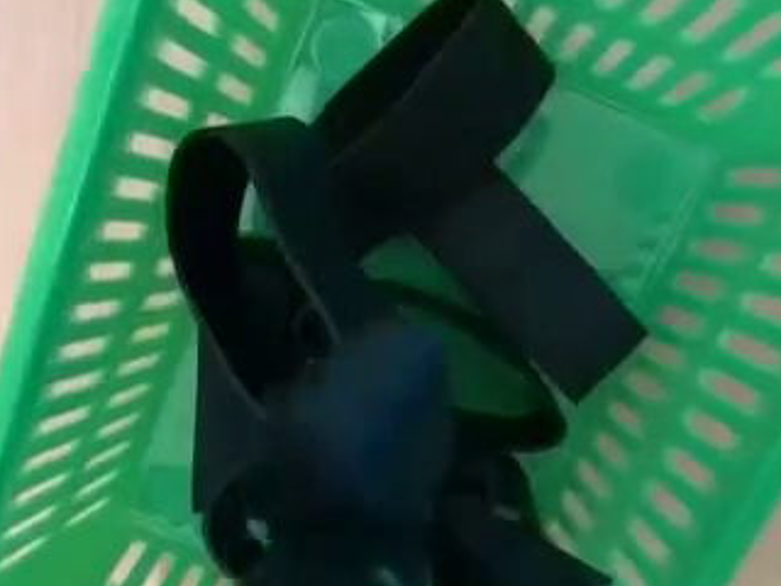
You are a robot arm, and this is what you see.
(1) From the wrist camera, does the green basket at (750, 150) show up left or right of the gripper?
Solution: right
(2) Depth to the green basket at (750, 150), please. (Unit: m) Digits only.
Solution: 0.144
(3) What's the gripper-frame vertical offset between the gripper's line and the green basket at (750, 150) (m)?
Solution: up 0.049
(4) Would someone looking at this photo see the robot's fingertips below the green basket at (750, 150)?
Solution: yes
